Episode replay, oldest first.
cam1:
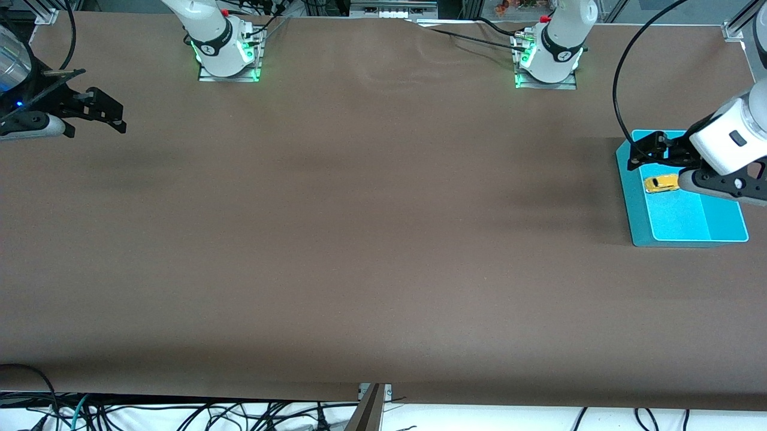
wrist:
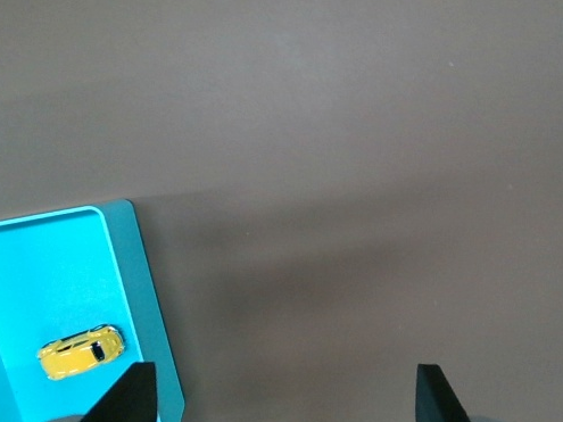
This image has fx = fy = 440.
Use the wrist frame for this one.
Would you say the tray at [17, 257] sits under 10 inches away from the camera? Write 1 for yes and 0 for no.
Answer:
0
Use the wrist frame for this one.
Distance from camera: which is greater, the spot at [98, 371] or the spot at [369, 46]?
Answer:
spot at [98, 371]
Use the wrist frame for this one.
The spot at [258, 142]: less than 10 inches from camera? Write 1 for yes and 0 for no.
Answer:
0
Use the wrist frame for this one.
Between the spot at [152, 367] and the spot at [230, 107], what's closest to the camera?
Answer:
spot at [152, 367]
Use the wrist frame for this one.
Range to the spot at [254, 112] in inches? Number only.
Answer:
21.3
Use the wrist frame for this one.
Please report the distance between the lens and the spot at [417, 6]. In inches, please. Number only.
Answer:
20.0
